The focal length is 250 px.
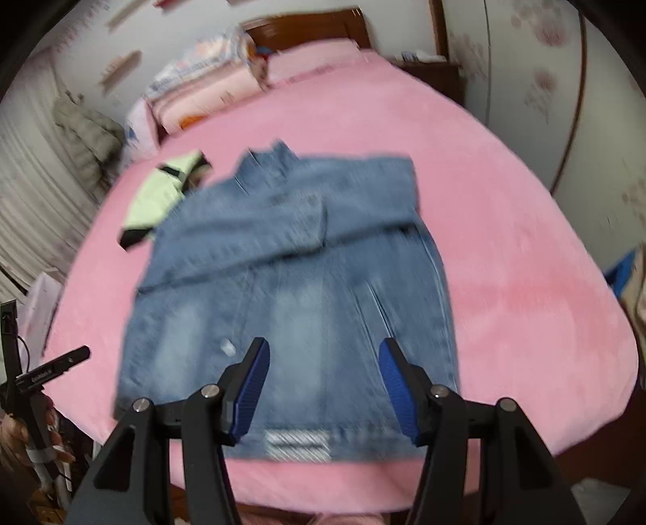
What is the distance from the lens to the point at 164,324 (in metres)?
0.356

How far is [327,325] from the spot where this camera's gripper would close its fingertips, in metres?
0.162

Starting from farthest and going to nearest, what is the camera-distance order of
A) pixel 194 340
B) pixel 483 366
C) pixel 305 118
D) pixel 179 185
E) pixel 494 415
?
pixel 305 118, pixel 179 185, pixel 194 340, pixel 483 366, pixel 494 415

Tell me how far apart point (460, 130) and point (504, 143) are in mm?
1043

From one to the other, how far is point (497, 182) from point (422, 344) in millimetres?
333

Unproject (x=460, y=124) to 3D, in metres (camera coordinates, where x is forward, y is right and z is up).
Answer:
(0.472, 0.350, 0.396)

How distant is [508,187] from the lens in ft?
1.082

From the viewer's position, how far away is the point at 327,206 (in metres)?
0.405

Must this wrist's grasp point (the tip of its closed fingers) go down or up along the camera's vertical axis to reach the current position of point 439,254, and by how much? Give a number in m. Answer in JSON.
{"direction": "up", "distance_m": 0.068}

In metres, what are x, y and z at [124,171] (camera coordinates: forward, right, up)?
(1.386, -1.628, 0.881)

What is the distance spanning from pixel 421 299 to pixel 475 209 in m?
0.188

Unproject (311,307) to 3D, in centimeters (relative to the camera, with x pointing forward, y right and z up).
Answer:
(31.0, -1.6, -3.5)

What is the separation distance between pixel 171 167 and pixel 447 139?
0.797 meters

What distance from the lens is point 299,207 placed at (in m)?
0.418

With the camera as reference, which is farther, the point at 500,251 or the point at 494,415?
the point at 500,251

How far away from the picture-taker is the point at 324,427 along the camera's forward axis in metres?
0.223

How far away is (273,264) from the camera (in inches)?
14.66

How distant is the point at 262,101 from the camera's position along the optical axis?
939 millimetres

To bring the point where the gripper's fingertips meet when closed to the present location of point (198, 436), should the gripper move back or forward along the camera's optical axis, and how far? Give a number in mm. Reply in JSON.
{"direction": "back", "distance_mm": 77}

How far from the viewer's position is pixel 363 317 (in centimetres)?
28.1

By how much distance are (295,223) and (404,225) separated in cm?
17.2

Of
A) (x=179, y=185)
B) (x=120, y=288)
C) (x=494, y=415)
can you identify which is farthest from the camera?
(x=179, y=185)

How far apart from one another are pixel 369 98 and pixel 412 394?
876mm

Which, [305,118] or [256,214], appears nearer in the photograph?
[256,214]

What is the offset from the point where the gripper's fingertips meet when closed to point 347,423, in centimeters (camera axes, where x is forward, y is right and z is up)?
(9.2, 2.3, -11.0)

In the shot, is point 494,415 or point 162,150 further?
point 162,150

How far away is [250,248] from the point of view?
39.5cm
